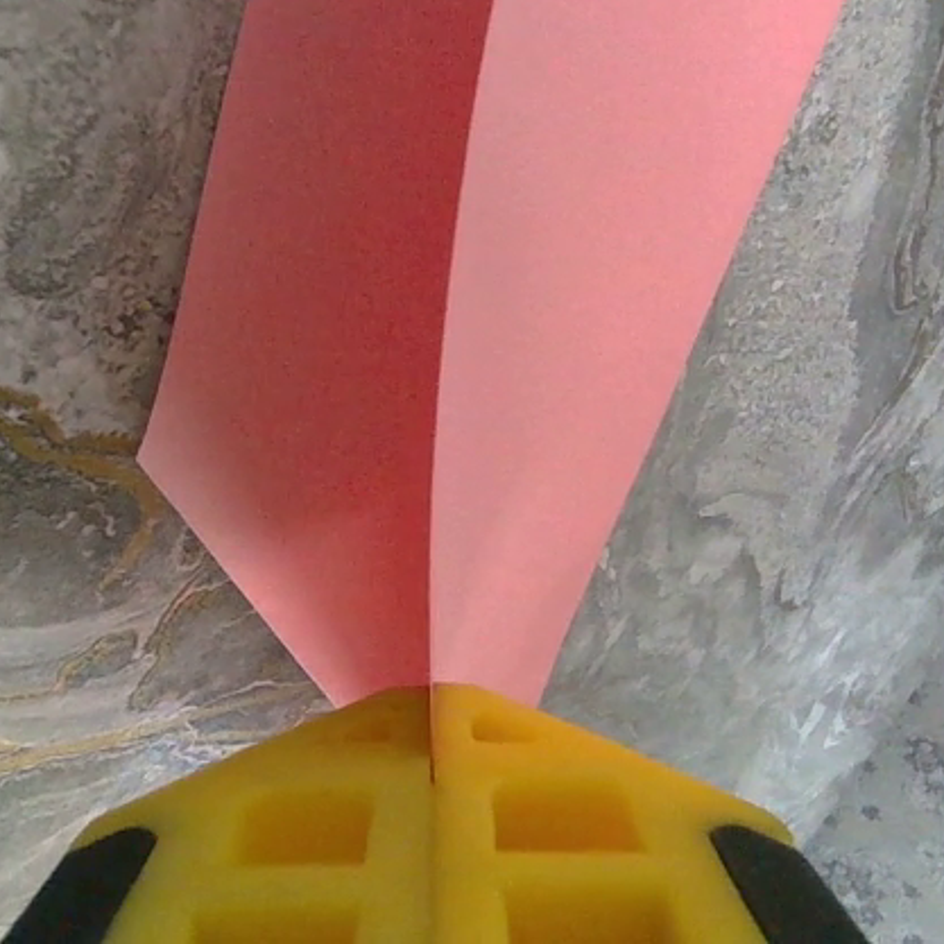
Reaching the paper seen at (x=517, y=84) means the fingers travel 0.4 inches to the right, 2.4 inches up and 1.3 inches forward.
